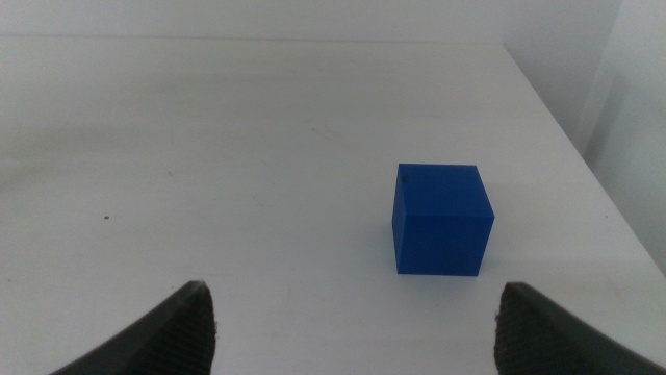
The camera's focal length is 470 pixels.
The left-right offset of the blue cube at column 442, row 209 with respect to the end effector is 0.056 m to the right.
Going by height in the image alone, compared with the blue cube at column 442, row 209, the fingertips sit lower.
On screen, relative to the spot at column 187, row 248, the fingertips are lower.
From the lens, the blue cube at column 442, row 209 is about 0.274 m away.
